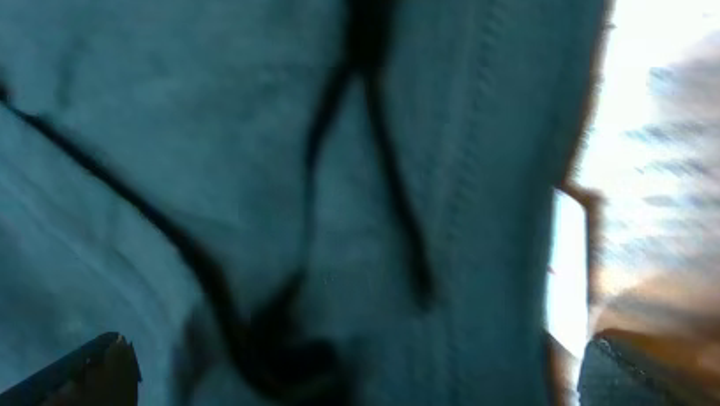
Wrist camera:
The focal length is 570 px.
Q: Tell me whether the jaws would still fall short of the cloth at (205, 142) once pushed 7 cm along their axis.
A: no
Q: On the wrist camera, does the arm need to shift up or down to be pointed dead at the cloth?
A: up
Q: What's the lateral misalignment of the cloth relative to the jaws? (in cm) Round it.
A: left 3 cm
